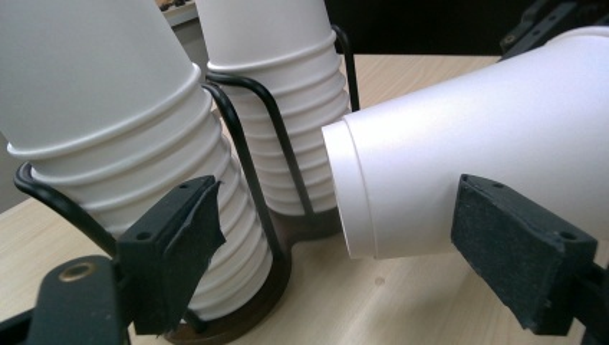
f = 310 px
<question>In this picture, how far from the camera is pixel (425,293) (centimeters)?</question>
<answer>18.7</answer>
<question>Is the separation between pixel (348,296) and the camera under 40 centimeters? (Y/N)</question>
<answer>Y</answer>
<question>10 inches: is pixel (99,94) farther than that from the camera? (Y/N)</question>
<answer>N</answer>
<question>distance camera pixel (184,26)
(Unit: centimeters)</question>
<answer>156.3</answer>
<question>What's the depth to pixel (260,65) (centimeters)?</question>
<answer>17.6</answer>
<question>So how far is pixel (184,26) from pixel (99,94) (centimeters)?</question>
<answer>169.9</answer>
